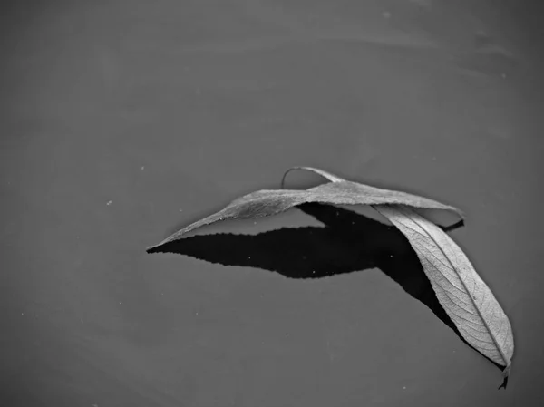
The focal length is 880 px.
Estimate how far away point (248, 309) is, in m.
0.257
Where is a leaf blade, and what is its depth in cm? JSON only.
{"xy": [312, 194], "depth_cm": 25.2}
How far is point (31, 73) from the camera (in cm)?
29.6
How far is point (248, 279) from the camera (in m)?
0.261
